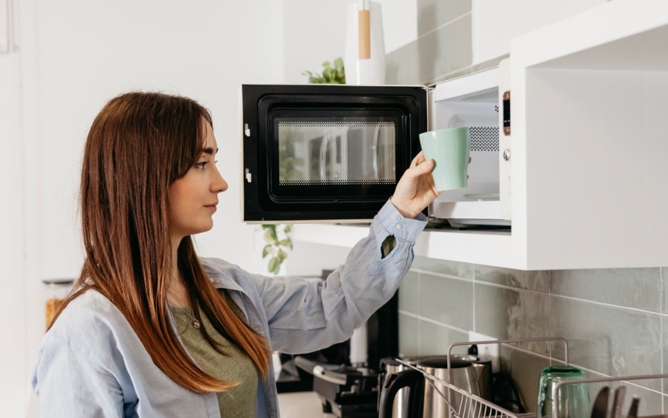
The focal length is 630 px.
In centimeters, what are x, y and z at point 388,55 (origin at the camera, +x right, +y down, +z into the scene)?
(17, -48, 195)

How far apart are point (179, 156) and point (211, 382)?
0.36 m

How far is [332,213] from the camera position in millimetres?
1129

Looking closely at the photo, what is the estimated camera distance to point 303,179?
1140mm

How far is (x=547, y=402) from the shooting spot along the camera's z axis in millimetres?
940

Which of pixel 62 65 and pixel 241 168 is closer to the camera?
pixel 241 168

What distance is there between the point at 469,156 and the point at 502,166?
0.12 metres

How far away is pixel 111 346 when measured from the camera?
36.0 inches

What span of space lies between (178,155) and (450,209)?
46cm

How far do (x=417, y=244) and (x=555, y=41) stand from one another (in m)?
0.49

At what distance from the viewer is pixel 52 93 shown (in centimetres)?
227

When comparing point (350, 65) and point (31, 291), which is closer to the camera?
point (350, 65)

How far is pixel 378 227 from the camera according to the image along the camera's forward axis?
1089mm

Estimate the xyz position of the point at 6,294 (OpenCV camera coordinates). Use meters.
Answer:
(-1.17, 0.31, 2.24)

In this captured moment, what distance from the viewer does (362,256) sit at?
1.14 metres

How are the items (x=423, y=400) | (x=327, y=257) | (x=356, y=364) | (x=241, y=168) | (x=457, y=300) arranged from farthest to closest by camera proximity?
(x=327, y=257), (x=356, y=364), (x=457, y=300), (x=423, y=400), (x=241, y=168)

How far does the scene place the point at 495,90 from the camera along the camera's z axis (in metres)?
0.99

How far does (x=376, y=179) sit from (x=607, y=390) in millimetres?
512

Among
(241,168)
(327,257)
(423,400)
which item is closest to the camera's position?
(241,168)

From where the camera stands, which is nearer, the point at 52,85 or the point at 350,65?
the point at 350,65

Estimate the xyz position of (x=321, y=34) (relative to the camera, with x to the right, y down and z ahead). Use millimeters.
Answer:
(-46, -630, 2264)

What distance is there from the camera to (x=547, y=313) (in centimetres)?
123

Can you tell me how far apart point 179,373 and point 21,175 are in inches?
62.7
